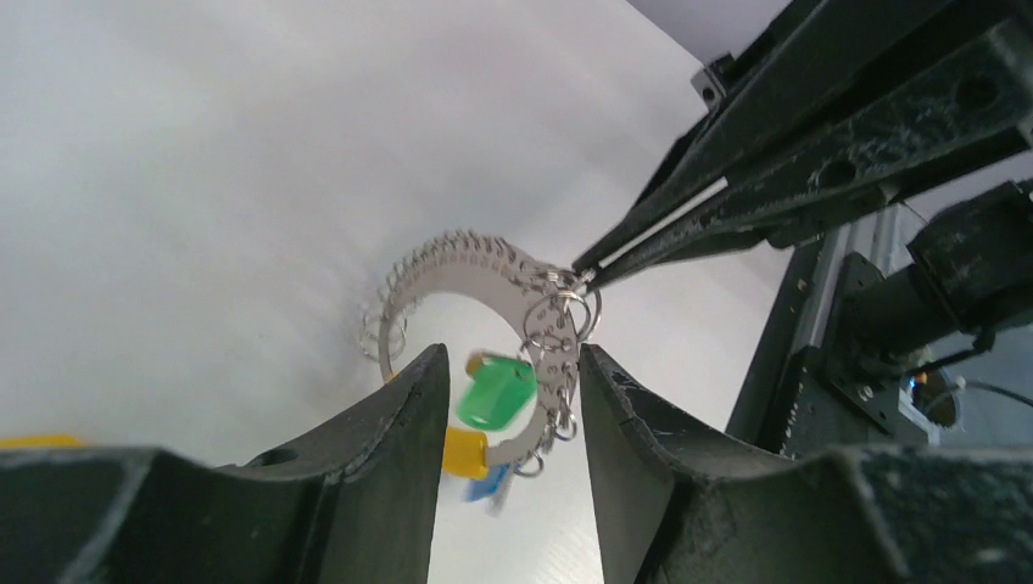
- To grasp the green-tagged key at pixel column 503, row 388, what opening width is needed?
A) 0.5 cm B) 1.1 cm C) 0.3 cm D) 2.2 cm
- D) 2.2 cm
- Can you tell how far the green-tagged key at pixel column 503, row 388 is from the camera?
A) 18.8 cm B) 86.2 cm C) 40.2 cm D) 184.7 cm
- A) 18.8 cm
